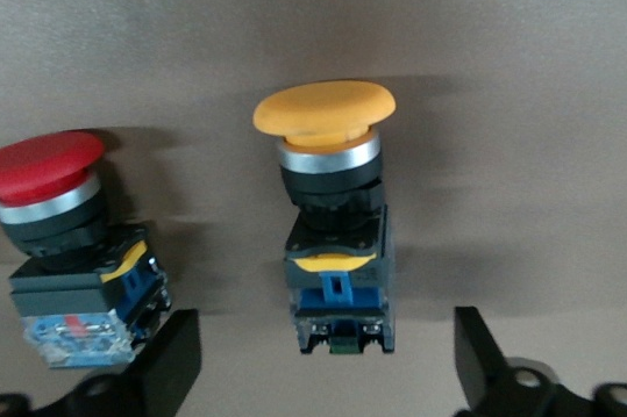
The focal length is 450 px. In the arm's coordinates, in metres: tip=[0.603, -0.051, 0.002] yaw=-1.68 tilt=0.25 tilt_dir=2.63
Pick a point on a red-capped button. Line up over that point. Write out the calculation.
Red-capped button: at (29, 172)
Where the gripper would land: (326, 317)
Error right in the picture ≈ -0.085 m
Error up in the picture ≈ 0.062 m
Picture right, in the arm's axes = (cos(yaw), sin(yaw)) = (cos(-1.68), sin(-1.68)) = (-0.109, -0.994)
Picture up, in the arm's axes = (-sin(yaw), cos(yaw)) = (0.994, -0.109)
Move = error right · picture right + error up · picture up = -0.085 · (-0.109, -0.994) + 0.062 · (0.994, -0.109) = (0.071, 0.078) m
Goal = tip + move = (0.603, -0.051) + (0.071, 0.078) = (0.674, 0.027) m
Distance to move = √(0.071² + 0.078²) = 0.105 m
Lined up before the move (within 0.02 m)? 0.105 ≥ 0.02, so no
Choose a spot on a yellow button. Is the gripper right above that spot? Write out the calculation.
Yellow button: at (332, 112)
Where the gripper would land: (326, 317)
Error right in the picture ≈ 0.006 m
Error up in the picture ≈ 0.081 m
Picture right, in the arm's axes = (cos(yaw), sin(yaw)) = (cos(-1.68), sin(-1.68)) = (-0.109, -0.994)
Picture up, in the arm's axes = (-sin(yaw), cos(yaw)) = (0.994, -0.109)
Move = error right · picture right + error up · picture up = 0.006 · (-0.109, -0.994) + 0.081 · (0.994, -0.109) = (0.080, -0.015) m
Goal = tip + move = (0.603, -0.051) + (0.080, -0.015) = (0.683, -0.066) m
Distance to move = √(0.080² + (-0.015)²) = 0.081 m
Lined up (within 0.02 m)? 0.081 ≥ 0.02, so no
